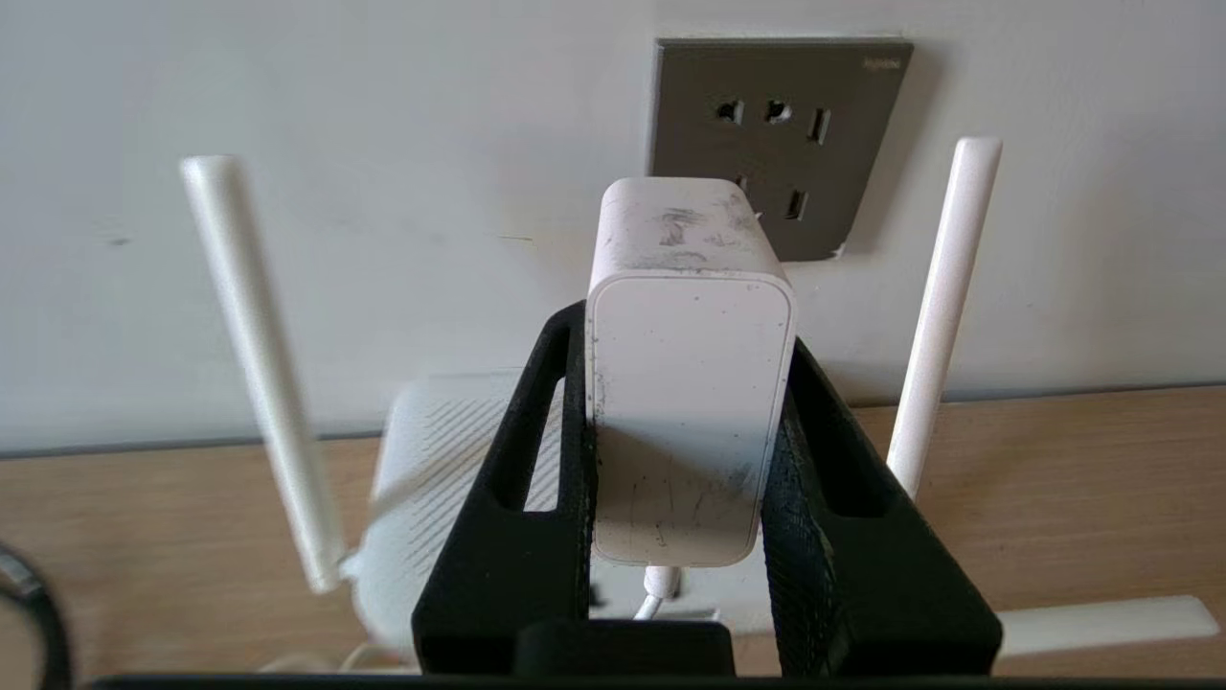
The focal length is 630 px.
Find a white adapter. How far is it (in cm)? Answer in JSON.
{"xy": [689, 402], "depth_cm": 9.5}
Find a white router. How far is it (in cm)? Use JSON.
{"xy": [449, 479], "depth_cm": 27.7}
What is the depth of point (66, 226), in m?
0.238
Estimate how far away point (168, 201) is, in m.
0.238
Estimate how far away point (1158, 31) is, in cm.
25.2
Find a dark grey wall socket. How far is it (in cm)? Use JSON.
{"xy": [779, 143], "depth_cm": 24.0}
